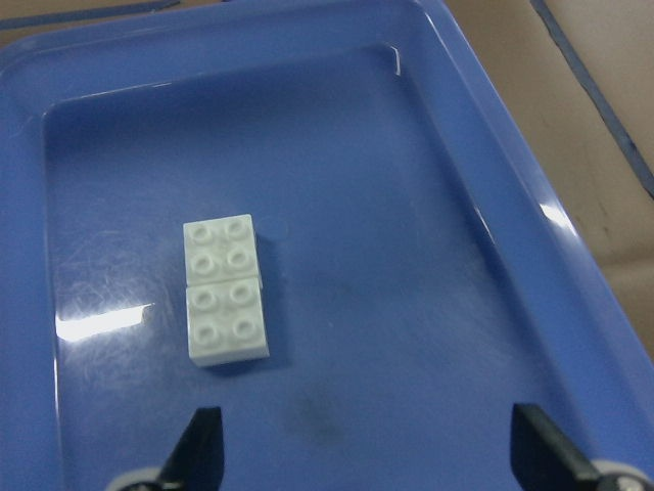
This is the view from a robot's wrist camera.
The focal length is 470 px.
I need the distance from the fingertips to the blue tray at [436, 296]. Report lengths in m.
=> Approximately 0.090 m.
